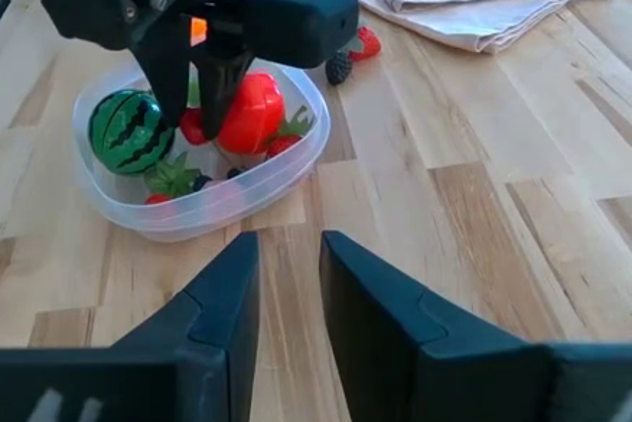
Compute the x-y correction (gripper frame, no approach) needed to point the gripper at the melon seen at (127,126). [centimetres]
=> left by 9.2 cm, down by 2.3 cm
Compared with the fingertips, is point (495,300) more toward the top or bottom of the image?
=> bottom
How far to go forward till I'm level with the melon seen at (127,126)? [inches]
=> 7.8 in
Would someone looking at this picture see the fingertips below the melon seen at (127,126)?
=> yes
